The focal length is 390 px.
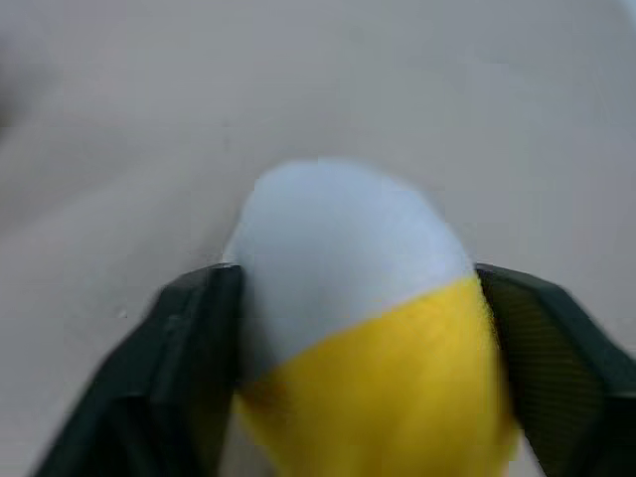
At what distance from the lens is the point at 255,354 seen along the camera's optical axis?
3.06 inches

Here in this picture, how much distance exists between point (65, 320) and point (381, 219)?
3.26 inches

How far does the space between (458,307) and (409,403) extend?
0.067ft

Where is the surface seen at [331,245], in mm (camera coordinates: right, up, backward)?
(4, -2, -83)

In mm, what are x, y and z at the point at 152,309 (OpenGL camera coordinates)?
(-28, -12, -67)

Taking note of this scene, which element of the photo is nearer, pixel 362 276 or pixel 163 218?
pixel 362 276

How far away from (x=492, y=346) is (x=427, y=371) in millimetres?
17

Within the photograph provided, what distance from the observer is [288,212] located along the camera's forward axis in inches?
3.63

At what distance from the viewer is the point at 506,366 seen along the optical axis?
0.08 meters

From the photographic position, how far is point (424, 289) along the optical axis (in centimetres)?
7.4

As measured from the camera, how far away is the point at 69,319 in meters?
0.10

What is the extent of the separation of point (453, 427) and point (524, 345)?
0.02 m

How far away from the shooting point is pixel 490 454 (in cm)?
6.7

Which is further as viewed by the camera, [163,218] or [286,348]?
[163,218]

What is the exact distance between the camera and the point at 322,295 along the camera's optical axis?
0.251 ft

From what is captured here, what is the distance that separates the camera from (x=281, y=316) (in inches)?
3.04

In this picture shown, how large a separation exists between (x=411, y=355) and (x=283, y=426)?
1.06 inches

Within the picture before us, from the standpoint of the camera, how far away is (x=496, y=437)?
0.227ft

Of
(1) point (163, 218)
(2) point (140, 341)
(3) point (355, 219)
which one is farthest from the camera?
(1) point (163, 218)

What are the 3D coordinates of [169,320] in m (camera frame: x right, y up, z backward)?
(-0.024, -0.014, -0.064)

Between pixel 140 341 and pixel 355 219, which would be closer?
pixel 140 341

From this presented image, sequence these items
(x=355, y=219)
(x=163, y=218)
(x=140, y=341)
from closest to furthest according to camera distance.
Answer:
(x=140, y=341) → (x=355, y=219) → (x=163, y=218)
